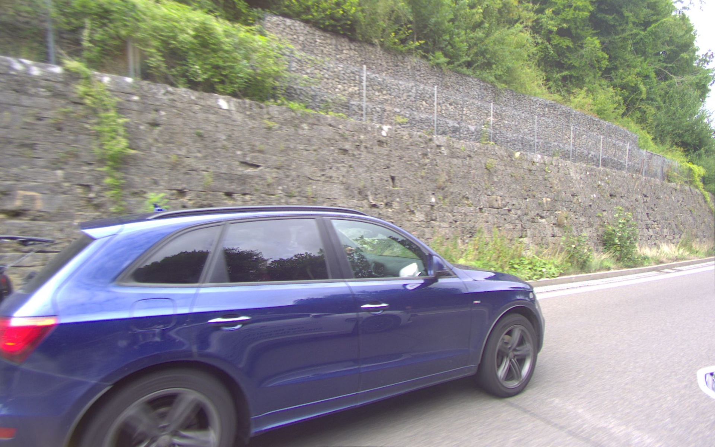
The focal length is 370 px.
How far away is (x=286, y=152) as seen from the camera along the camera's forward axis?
24.9ft

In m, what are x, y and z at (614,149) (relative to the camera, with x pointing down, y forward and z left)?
(-3.73, 18.62, -12.91)

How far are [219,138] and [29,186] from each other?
114 inches

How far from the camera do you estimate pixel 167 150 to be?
6473mm

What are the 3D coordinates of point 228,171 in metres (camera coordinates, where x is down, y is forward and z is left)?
(-0.99, 6.90, 2.48)

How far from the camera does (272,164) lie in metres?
7.39

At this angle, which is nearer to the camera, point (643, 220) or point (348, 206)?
point (348, 206)

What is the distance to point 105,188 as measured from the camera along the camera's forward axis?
5.89 m

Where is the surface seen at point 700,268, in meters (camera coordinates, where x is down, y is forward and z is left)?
(1.48, 13.47, -12.50)

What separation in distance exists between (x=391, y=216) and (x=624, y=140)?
742 inches

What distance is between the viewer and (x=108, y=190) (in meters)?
5.80

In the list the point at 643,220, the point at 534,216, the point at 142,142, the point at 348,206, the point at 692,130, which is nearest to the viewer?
the point at 142,142

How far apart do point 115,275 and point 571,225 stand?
45.8 feet

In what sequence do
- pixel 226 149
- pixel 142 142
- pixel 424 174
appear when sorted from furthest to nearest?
pixel 424 174 > pixel 226 149 > pixel 142 142

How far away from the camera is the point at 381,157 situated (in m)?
8.96

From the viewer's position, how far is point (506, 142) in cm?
1308

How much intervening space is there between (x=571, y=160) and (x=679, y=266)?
5438 millimetres

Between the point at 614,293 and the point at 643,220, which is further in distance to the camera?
the point at 643,220

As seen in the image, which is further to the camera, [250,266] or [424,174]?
[424,174]

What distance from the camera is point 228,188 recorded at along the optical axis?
6.85 metres

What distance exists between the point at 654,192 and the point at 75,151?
911 inches

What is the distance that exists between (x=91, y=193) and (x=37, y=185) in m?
0.65

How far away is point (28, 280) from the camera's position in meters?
2.81
